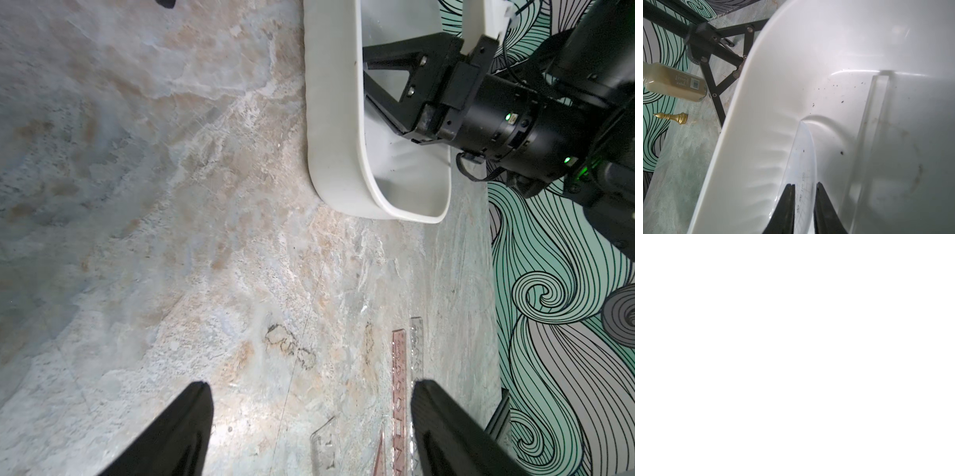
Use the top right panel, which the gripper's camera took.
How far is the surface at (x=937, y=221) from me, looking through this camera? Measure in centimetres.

Depth: 7.1 cm.

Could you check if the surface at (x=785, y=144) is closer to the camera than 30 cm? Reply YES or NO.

YES.

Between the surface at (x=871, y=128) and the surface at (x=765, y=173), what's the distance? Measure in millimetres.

Around 93 mm.

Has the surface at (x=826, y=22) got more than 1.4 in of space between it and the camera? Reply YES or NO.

YES.

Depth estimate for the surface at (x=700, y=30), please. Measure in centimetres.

Looks like 13.6 cm.

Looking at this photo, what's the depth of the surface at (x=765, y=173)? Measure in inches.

The camera is 4.6 in from the surface at (x=765, y=173).

